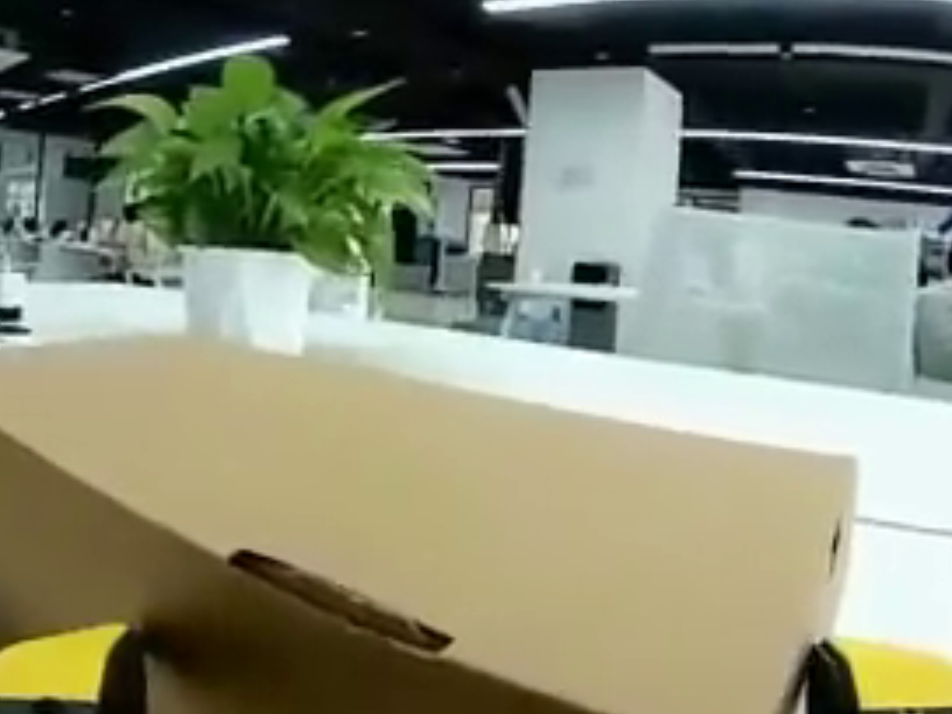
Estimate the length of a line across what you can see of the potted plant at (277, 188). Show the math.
Actual size ≈ 25.3 cm
Opposite edges: (170, 240), (379, 140)
Size in the image = √((379 - 170)² + (240 - 140)²) = 232 px
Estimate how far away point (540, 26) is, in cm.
473.4
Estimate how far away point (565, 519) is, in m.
0.131
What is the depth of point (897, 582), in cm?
30.3
